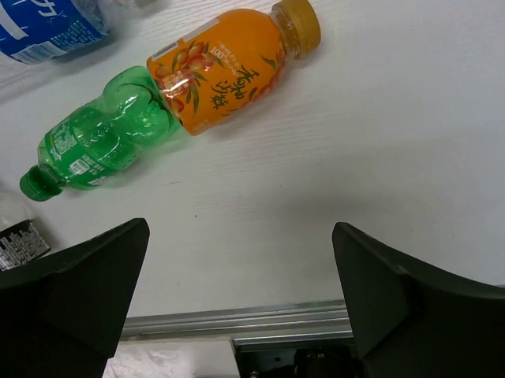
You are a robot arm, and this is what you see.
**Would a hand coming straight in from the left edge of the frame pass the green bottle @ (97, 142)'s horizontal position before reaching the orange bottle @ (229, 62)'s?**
Yes

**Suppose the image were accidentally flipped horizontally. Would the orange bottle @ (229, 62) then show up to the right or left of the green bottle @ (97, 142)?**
Left

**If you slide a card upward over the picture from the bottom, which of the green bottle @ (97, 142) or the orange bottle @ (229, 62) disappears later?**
The orange bottle

